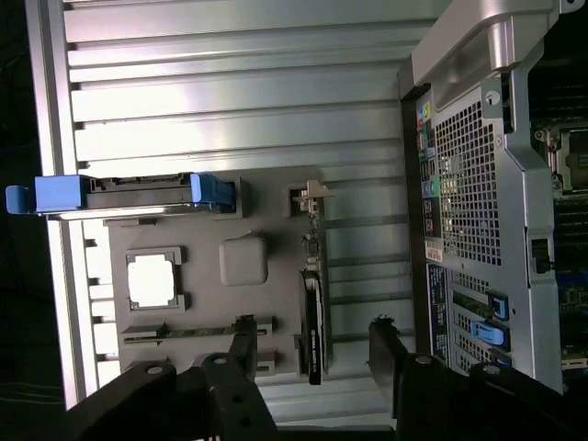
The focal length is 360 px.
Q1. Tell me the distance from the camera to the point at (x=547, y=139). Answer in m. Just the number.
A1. 0.351

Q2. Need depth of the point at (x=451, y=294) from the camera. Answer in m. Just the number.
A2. 0.352

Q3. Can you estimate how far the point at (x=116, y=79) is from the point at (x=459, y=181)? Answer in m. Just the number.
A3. 0.343

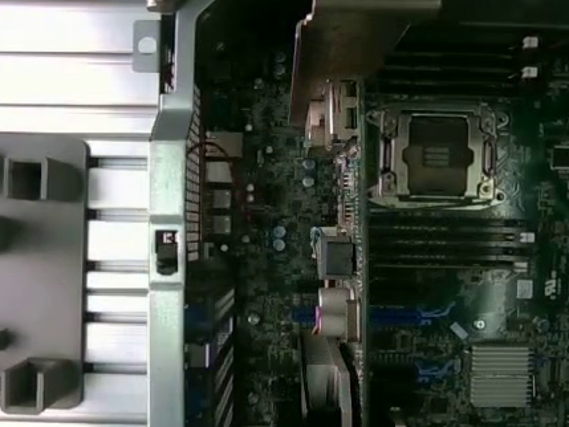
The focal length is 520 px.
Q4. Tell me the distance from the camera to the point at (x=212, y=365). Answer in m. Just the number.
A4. 0.281

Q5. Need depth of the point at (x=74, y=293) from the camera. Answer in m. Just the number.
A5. 0.399

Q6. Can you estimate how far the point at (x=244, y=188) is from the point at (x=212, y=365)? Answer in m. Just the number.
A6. 0.142

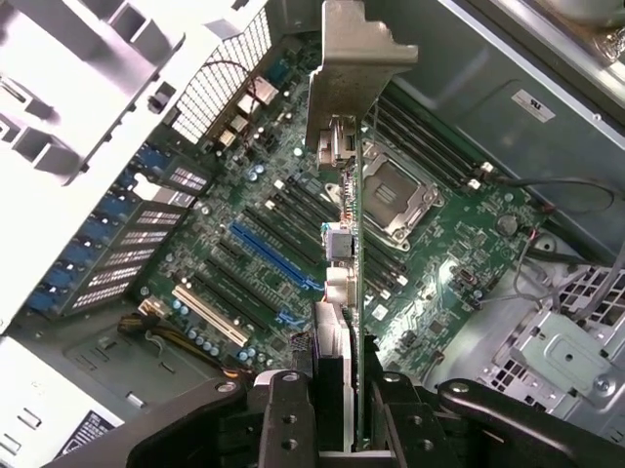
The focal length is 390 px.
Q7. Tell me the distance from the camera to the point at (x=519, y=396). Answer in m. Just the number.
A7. 0.350

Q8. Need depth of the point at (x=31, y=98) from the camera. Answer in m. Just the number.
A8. 0.365

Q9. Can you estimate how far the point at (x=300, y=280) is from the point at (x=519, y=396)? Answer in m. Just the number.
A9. 0.228

